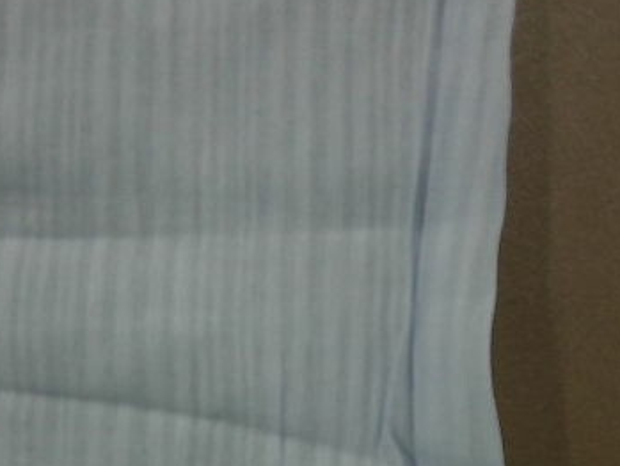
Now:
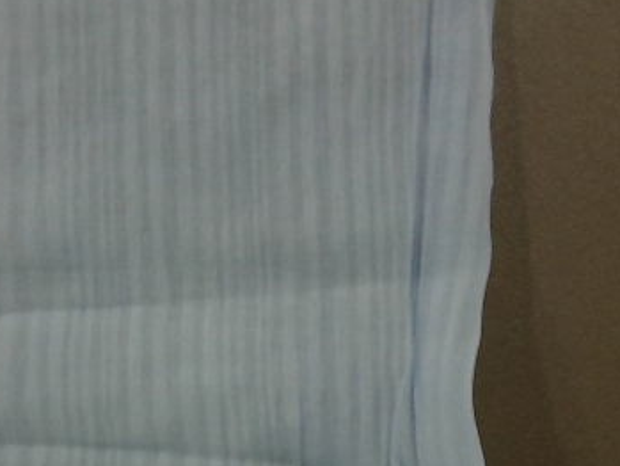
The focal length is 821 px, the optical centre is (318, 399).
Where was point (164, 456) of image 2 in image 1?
[124, 410]
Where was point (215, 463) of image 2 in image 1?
[183, 421]
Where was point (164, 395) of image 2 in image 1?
[128, 341]
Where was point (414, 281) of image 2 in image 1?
[417, 227]
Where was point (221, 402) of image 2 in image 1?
[192, 353]
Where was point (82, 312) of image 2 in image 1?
[39, 242]
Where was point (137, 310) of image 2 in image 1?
[101, 243]
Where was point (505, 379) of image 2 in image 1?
[513, 343]
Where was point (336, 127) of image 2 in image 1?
[338, 47]
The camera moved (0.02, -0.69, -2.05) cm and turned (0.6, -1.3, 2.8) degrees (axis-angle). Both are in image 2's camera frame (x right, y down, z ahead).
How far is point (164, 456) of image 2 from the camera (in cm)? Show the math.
In image 1: (124, 410)
Lens distortion: small
With the camera's turn undone = (124, 410) rotated by (-0.6, 1.3, -2.8) degrees = (144, 427)
Shift in y = 427 − 456 = -29 px
Pixels from centre = 427 − 399 = 28 px
Depth = (focal length × move down − pixels from centre × move ahead) / shift = (821 × (-0.69) − 28 × (-2.05)) / (-29) = (-566.49 − (-57.4)) / (-29) = -509.09 / (-29) = 17.6 cm
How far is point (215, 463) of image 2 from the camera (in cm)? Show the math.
In image 1: (183, 421)
Lens distortion: small
With the camera's turn undone = (183, 421) rotated by (-0.6, 1.3, -2.8) degrees = (203, 436)
Shift in y = 436 − 463 = -27 px
Pixels from centre = 436 − 399 = 37 px
Depth = (focal length × move down − pixels from centre × move ahead) / shift = (821 × (-0.69) − 37 × (-2.05)) / (-27) = (-566.49 − (-75.85)) / (-27) = -490.64 / (-27) = 18.2 cm
